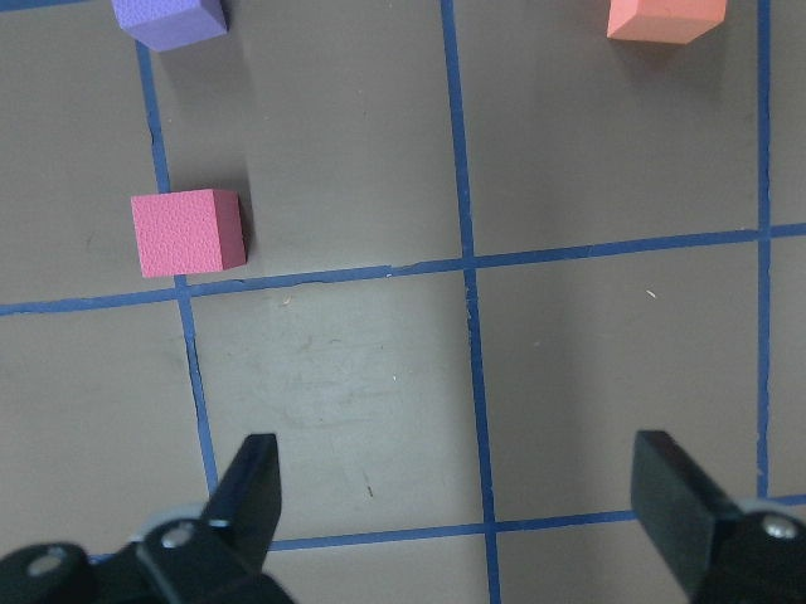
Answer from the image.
If the camera pans steadily, which direction, left or right, makes the orange block at pixel (675,22) drop out of view soonest?
=> left
To set a cup at the far right of the pair in the image, next to which object should it go, the purple block at pixel (164,24) or the orange block at pixel (675,22)?
=> the orange block
